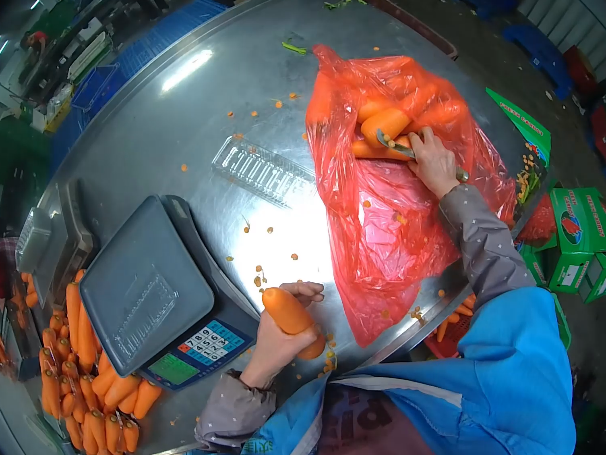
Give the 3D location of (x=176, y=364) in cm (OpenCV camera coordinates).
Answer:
(-26.4, 27.9, 40.3)

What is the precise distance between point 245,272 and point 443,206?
0.390m

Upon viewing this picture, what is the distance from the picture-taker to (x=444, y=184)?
1.253 ft

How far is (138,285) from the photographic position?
37.9 centimetres

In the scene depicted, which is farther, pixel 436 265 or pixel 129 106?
pixel 129 106

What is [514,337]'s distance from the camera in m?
0.166

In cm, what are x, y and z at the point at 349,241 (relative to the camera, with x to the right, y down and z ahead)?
(8.2, 2.4, 43.5)

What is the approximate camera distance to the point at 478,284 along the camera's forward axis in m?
0.292

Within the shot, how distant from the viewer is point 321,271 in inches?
18.72

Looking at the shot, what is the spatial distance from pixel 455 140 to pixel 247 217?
0.459 metres

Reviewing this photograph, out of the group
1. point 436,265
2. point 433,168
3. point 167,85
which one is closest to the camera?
point 433,168

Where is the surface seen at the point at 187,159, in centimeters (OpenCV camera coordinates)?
(-28.1, -16.4, 53.8)

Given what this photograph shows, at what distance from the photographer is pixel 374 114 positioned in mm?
421

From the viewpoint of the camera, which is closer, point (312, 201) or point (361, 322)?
point (361, 322)

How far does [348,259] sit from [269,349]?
0.739ft

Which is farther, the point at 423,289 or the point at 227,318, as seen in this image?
the point at 423,289

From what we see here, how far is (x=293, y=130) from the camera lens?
1.735ft

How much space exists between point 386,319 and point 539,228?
0.774m

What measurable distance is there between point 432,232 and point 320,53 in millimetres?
458

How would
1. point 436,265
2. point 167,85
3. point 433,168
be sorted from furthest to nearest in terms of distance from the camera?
point 167,85
point 436,265
point 433,168

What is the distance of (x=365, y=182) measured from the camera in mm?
489

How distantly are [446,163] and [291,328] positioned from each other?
1.207 ft

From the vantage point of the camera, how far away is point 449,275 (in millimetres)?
435
